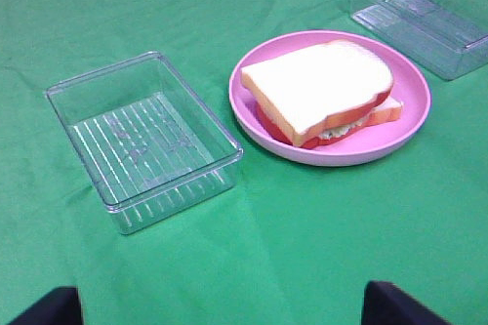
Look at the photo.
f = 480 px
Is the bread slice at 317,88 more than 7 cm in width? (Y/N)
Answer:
Y
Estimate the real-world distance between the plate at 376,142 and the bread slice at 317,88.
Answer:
8.2 cm
